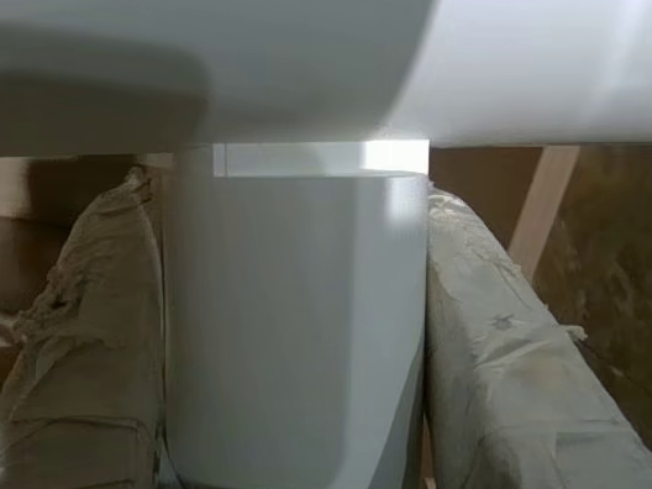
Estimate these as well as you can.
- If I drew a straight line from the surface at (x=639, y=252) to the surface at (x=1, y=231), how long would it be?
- about 14.2 inches
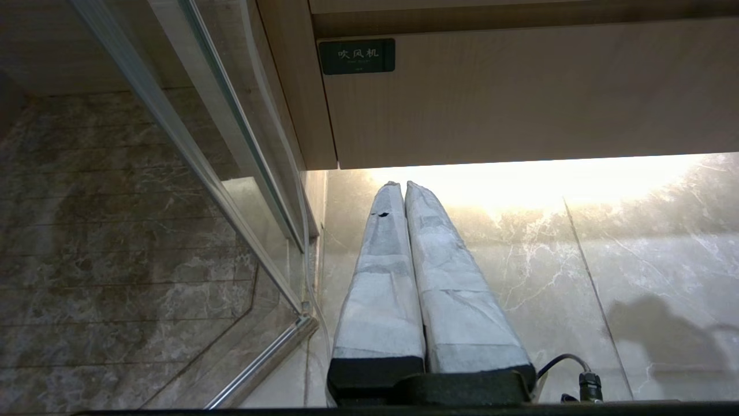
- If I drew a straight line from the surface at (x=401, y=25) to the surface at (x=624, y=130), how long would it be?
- about 16.9 inches
